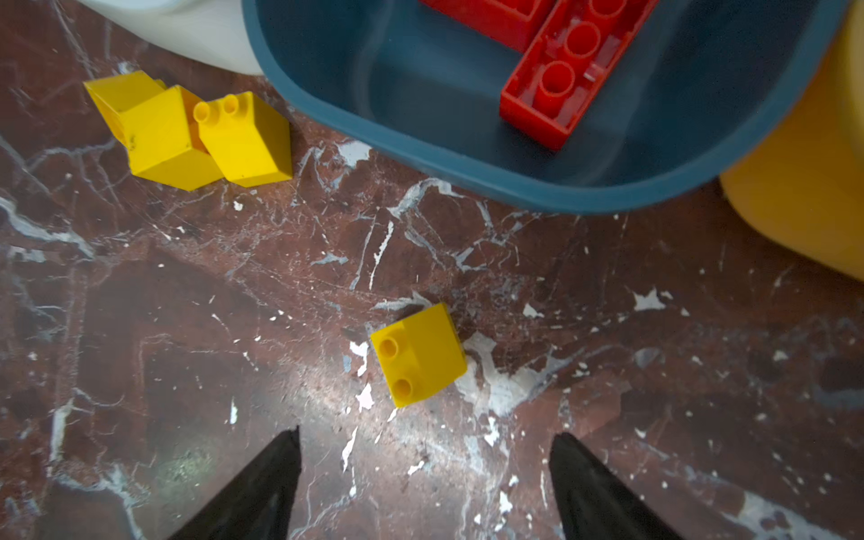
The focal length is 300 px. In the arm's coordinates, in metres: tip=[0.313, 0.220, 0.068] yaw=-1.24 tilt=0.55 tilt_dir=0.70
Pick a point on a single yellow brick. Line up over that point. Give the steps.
Single yellow brick: pixel (419, 356)
Spot straight below the gripper: (448, 385)
Gap right in the image ≈ -0.008 m
Gap up in the image ≈ 0.019 m
Image right, in the arm's axes = (cos(yaw), sin(yaw)) = (cos(-1.24), sin(-1.24)) = (0.325, -0.946)
Image up, in the arm's axes = (-sin(yaw), cos(yaw)) = (0.946, 0.325)
Move = gap right · image right + gap up · image up = -0.008 · (0.325, -0.946) + 0.019 · (0.946, 0.325) = (0.015, 0.014) m
Goal = tip + move = (0.313, 0.220) + (0.015, 0.014) = (0.328, 0.234) m
Length of the move = √(0.015² + 0.014²) = 0.021 m
Lined up before the move (within 0.02 m)? 0.021 ≥ 0.02, so no
